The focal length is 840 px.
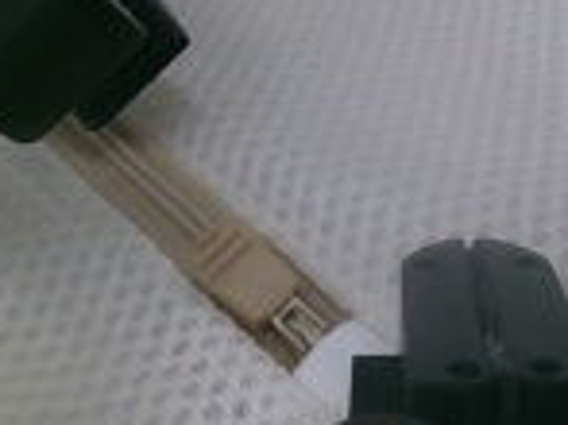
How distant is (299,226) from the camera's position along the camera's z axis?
134 mm

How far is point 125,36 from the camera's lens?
11.0 cm

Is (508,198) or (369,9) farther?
(369,9)

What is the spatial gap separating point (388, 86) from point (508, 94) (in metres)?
0.022

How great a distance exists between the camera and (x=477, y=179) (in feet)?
0.430

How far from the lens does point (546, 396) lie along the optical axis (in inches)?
2.78

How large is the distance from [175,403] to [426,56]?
0.085m

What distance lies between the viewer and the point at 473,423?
73mm

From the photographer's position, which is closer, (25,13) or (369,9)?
(25,13)

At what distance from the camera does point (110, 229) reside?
12.7cm

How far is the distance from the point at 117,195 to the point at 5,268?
0.028 metres

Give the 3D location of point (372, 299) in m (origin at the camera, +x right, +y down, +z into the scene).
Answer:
(0.012, 0.012, 0.112)

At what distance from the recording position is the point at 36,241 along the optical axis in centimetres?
12.3

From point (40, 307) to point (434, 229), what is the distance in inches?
2.19

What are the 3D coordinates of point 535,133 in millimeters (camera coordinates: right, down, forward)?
(40, -13, 130)

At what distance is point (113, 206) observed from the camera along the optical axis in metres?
0.139

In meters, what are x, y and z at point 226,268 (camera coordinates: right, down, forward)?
(-0.008, 0.009, 0.130)

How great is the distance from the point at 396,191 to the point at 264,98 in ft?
0.110

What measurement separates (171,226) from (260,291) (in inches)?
0.79

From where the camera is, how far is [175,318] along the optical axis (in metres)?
0.106
